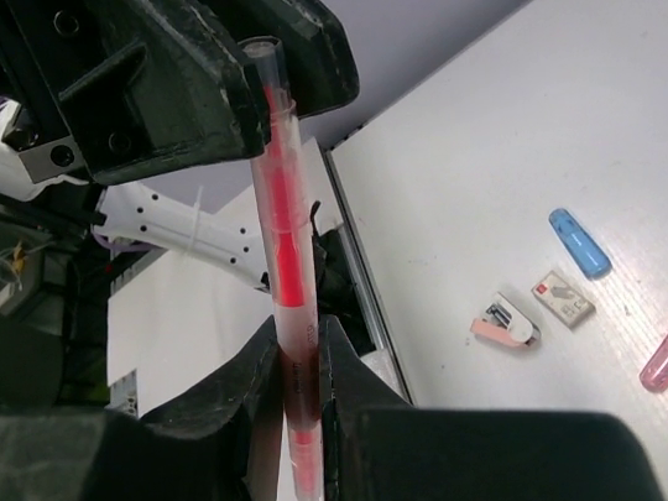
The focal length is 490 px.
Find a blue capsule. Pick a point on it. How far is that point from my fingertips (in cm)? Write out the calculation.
Where the fingertips would meet: pixel (303, 323), depth ≈ 14.9 cm
Blue capsule: pixel (588, 255), depth ≈ 49.0 cm
Ahead = object depth - fingertip depth = 49.0 - 14.9 = 34.1 cm
Right of the fingertips ≈ 27.5 cm
Down from the fingertips ≈ -2.5 cm
Straight-line distance = sqrt(ahead^2 + right^2 + down^2) = sqrt(34.1^2 + 27.5^2 + (-2.5)^2) = 43.9 cm
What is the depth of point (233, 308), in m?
0.807
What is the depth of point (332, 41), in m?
0.074
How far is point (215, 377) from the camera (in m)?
0.093
